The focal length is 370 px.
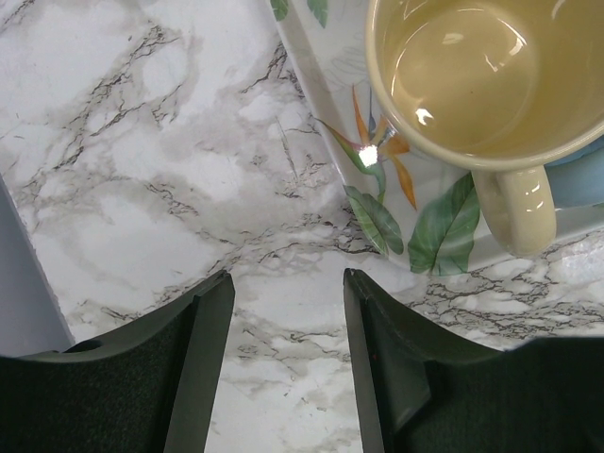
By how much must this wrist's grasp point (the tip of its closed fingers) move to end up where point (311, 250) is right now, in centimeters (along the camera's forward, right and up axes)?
(8.3, 1.1, 0.7)

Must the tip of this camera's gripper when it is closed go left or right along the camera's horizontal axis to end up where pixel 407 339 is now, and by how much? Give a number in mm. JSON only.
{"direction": "right", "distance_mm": 29}

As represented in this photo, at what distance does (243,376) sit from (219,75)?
0.657ft

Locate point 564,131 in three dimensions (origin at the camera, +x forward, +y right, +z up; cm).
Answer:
(11.7, 8.3, 3.2)

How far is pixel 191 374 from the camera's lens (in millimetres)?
94

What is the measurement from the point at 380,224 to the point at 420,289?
0.05 m

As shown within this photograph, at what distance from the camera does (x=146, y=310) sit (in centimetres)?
26.6

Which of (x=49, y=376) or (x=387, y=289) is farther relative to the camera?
(x=387, y=289)

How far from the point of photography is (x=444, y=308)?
22.0 centimetres

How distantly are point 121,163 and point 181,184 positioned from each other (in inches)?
1.85

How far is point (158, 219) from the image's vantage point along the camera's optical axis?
0.825 ft

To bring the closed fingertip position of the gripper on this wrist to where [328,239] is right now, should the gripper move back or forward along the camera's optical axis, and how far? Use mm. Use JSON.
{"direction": "forward", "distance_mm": 79}

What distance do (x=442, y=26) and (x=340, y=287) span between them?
153 mm

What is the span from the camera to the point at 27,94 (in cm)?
25.6

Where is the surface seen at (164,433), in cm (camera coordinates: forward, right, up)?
(7.7, -3.0, -4.3)

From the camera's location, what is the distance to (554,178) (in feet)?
0.43

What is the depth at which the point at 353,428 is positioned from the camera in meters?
0.25

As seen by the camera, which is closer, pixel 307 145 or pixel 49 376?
pixel 49 376

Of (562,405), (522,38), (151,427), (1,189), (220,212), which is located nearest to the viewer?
(562,405)

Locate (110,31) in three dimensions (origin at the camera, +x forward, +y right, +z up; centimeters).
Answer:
(23.4, -12.5, 12.8)

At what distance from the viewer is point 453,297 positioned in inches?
8.59

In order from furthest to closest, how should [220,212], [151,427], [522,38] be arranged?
[220,212] > [522,38] > [151,427]

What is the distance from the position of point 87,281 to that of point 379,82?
0.26m

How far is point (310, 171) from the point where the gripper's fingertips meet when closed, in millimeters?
92

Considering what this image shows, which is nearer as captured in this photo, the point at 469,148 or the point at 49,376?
the point at 49,376

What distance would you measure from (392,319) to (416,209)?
0.427ft

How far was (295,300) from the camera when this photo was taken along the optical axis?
24.0 centimetres
